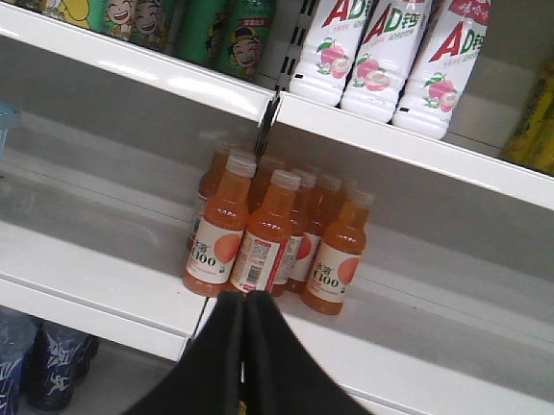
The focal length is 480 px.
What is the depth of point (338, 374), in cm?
58.2
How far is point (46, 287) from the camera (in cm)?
56.2
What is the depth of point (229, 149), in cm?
77.2
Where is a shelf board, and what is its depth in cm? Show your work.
Position in the image: (193, 83)
Endpoints: (98, 68), (108, 38)
Apparent size = √((108 − 98)² + (68 − 38)²) = 32 px
Actual size ≈ 3.1 cm
Depth = focal length × actual size ÷ apparent size = 480 × 3.1 ÷ 32 = 46.5 cm
